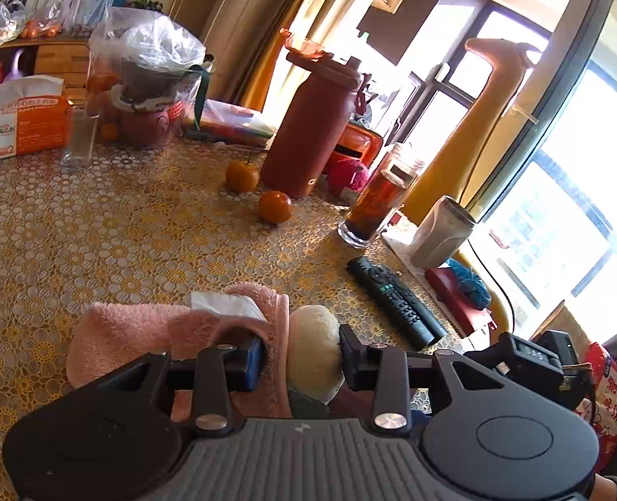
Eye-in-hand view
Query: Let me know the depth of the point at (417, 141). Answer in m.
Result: Roughly 2.757 m
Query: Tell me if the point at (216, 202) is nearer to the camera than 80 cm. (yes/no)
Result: Yes
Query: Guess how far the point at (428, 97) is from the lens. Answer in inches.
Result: Roughly 99.4 in
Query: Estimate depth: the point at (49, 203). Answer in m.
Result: Roughly 0.253 m
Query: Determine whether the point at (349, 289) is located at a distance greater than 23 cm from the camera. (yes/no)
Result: Yes
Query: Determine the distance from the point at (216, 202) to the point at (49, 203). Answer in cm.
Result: Roughly 23.1 cm
